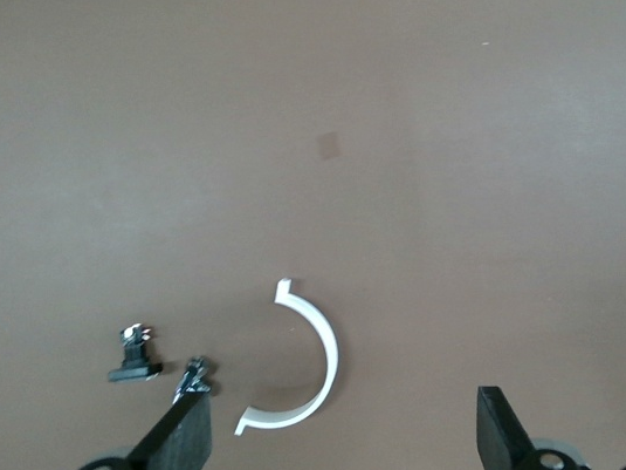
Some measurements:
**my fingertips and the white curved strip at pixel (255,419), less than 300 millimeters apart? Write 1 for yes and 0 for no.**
0

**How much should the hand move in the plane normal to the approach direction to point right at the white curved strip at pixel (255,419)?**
132 millimeters to the left, 198 millimeters down

